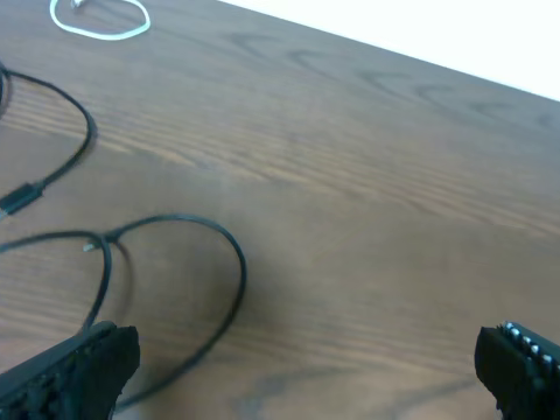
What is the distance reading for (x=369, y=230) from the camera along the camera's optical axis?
1.294ft

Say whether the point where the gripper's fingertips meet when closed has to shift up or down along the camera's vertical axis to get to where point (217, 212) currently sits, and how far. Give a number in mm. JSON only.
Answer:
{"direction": "up", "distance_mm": 31}

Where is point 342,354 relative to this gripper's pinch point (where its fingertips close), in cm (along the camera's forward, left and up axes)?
(21.6, -4.6, -8.6)

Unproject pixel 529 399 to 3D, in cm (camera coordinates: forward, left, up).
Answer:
(7.2, -5.0, -3.8)

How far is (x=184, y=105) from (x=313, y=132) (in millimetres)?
153

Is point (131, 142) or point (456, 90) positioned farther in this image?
point (456, 90)

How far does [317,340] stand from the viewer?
314 millimetres

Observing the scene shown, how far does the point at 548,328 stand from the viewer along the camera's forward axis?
1.215ft

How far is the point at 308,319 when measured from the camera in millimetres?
323

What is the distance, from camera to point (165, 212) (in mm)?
354

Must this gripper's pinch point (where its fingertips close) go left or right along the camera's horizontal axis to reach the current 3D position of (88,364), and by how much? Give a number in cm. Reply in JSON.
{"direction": "left", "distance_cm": 4.4}

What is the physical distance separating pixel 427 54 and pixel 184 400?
63.6 centimetres

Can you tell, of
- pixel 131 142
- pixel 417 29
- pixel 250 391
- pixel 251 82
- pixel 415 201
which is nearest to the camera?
pixel 250 391

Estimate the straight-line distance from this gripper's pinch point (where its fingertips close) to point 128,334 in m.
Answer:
0.044

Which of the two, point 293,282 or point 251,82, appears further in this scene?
point 251,82

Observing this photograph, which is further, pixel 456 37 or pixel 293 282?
pixel 456 37

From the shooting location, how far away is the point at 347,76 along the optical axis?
21.91 inches

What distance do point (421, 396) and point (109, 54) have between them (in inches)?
19.34

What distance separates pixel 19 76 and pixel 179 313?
12.10 inches

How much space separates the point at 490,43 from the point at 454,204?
0.353 m

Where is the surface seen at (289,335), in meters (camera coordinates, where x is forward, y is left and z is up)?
(0.311, -0.009, -0.103)

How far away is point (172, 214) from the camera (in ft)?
1.161

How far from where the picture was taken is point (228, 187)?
1.268ft

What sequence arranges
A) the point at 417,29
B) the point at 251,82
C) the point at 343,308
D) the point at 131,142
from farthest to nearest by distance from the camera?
the point at 417,29, the point at 251,82, the point at 131,142, the point at 343,308

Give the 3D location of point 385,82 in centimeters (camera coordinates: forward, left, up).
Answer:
(57.2, -16.3, 19.7)

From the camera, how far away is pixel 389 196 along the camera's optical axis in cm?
43.0

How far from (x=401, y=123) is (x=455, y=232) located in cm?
18.1
